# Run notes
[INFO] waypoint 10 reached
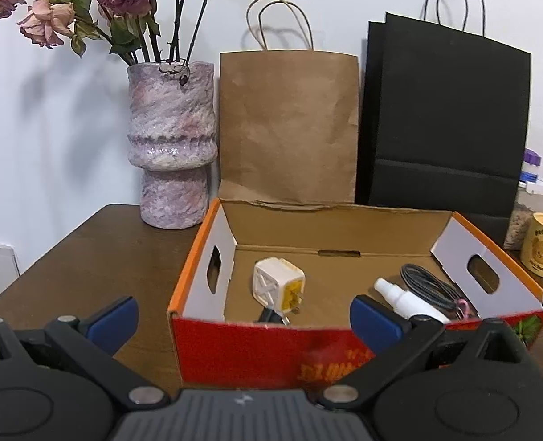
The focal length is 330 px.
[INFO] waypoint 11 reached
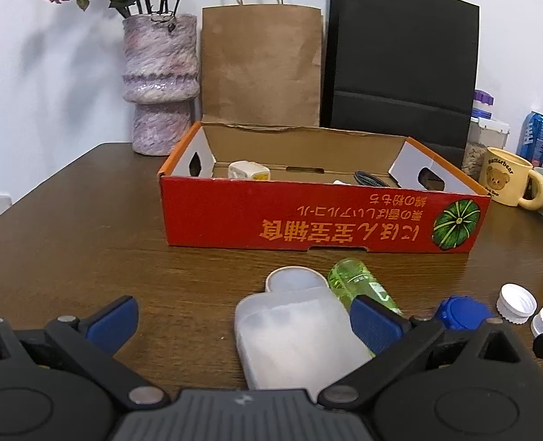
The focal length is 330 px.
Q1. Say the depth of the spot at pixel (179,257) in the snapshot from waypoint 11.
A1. 28.7 cm.

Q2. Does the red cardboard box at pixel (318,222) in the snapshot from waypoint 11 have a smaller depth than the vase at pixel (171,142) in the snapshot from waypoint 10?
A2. Yes.

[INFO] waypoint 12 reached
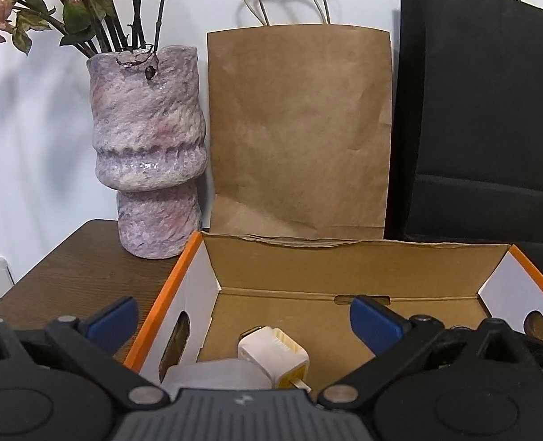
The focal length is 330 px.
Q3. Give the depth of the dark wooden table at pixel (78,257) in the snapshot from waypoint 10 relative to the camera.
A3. 38.3 cm.

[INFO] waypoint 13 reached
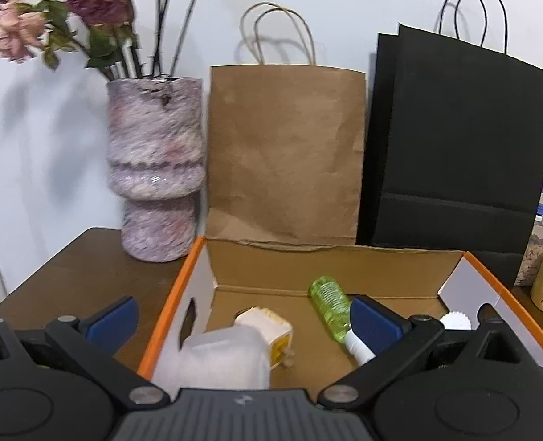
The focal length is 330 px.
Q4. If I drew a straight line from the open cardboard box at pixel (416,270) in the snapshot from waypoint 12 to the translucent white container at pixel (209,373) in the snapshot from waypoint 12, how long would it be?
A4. 22.7 cm.

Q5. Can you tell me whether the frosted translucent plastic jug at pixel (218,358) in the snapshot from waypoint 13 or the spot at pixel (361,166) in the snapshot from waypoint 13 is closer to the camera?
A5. The frosted translucent plastic jug at pixel (218,358) in the snapshot from waypoint 13.

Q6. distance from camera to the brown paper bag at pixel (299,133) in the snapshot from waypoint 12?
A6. 34.0 cm.

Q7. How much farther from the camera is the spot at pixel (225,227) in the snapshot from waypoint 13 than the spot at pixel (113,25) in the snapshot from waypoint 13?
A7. 18.5 cm.

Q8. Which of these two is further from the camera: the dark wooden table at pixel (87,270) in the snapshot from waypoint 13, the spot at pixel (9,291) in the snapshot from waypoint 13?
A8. The spot at pixel (9,291) in the snapshot from waypoint 13.

